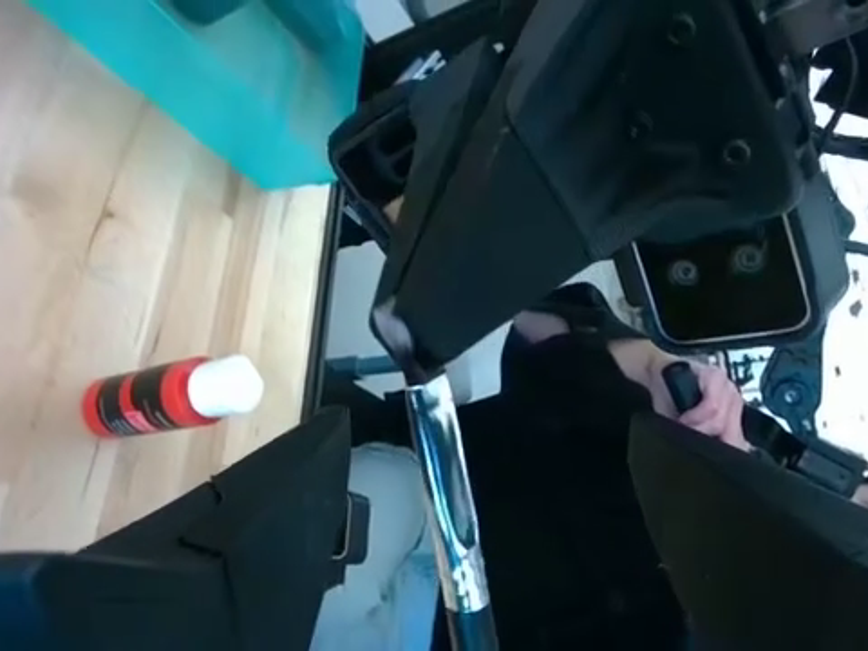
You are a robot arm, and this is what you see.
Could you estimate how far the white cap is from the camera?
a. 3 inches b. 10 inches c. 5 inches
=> b
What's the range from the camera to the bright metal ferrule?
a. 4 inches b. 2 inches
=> a
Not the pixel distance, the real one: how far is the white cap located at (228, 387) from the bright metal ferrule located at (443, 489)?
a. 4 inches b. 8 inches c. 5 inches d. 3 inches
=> b
